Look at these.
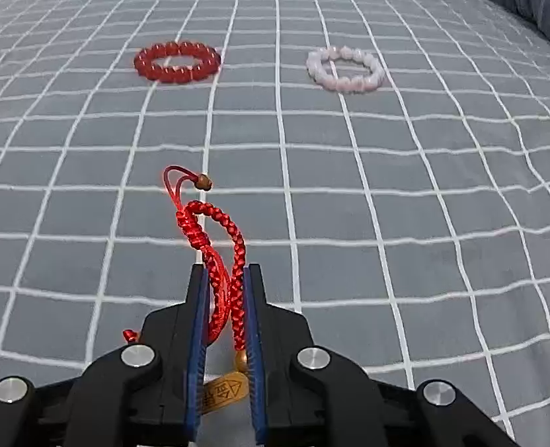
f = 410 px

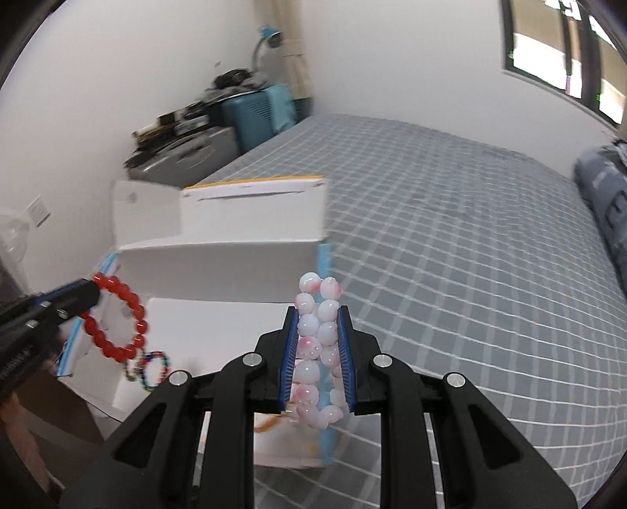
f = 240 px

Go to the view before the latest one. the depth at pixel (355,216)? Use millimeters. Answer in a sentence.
Looking through the camera, pixel (355,216) is about 234 millimetres away.
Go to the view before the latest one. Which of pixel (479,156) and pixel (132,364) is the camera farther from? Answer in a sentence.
Of pixel (479,156) and pixel (132,364), the one with the larger depth is pixel (479,156).
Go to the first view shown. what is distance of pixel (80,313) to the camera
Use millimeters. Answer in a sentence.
The distance between the lens and pixel (80,313) is 182 millimetres.
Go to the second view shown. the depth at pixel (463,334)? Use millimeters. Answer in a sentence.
Along the camera's viewing axis, pixel (463,334) is 297 millimetres out.
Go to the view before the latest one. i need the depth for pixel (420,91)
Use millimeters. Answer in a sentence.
In camera coordinates, pixel (420,91) has a depth of 316 millimetres.
